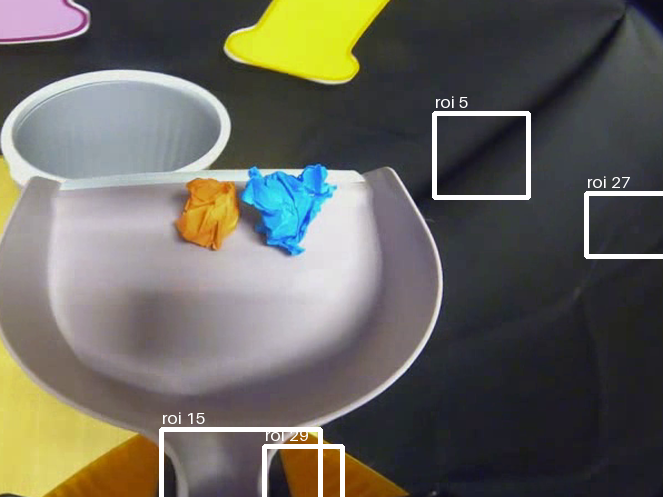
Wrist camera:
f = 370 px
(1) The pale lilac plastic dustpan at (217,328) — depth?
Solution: ~6.2 inches
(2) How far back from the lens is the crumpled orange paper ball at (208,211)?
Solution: ~6.7 inches
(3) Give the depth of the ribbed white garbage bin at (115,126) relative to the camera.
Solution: ~13.5 inches
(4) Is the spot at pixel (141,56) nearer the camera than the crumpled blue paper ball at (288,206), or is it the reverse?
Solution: the crumpled blue paper ball at (288,206)
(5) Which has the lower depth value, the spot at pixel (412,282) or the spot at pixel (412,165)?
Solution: the spot at pixel (412,282)
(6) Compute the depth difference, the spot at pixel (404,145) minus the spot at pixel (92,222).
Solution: ~12.7 inches
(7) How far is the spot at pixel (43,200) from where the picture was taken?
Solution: ~5.8 inches
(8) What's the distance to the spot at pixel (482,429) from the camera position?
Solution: ~20.1 inches
